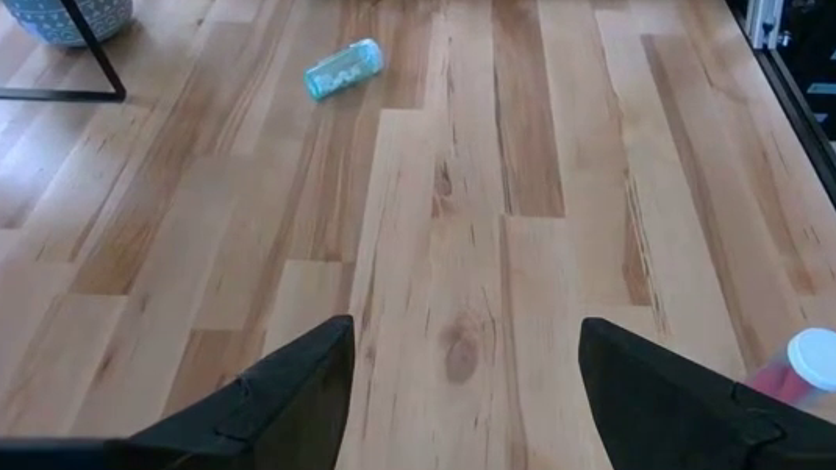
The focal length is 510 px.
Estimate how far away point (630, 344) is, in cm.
9.1
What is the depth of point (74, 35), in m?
0.419
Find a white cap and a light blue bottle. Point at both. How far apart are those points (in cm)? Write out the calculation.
White cap: at (825, 358), depth ≈ 21.3 cm
Light blue bottle: at (353, 63), depth ≈ 40.5 cm
Difference across the image ≈ 30.3 cm
Depth difference = 40.5 − 21.3 = 19.2 cm
Total distance = √(difference across the image² + depth difference²) = √(30.3² + 19.2²) = 35.9 cm
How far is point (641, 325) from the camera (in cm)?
28.8
